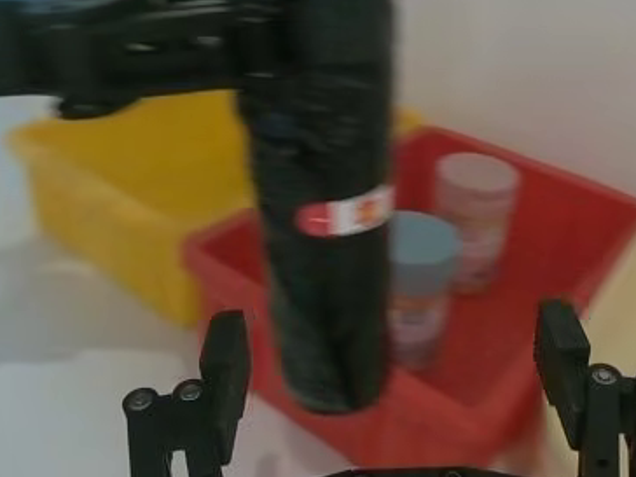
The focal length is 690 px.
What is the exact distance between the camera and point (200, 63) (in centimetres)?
15.5

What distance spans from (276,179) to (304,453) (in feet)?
0.631

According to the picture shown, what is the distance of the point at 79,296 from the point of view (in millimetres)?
416

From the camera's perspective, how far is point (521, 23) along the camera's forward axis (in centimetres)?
48.4

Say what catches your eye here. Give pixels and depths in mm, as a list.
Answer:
- bag [313,128]: 167 mm

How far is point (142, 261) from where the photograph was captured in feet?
1.284

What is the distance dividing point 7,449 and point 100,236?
5.00 inches

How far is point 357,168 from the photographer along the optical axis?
6.90 inches

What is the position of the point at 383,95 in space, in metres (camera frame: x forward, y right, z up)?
(0.168, 0.016, 0.036)

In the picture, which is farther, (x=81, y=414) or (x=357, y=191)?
(x=81, y=414)

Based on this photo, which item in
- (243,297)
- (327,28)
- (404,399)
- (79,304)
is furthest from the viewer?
(79,304)

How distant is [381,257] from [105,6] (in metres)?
0.097

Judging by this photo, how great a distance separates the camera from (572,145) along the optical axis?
0.494 meters

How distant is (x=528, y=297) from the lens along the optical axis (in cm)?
43.4

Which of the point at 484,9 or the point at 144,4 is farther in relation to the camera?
the point at 484,9

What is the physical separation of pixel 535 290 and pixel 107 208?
26.7cm

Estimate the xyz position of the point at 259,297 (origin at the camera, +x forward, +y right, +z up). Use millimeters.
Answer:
(316, -26, -26)

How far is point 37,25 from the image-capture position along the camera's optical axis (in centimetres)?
15.6
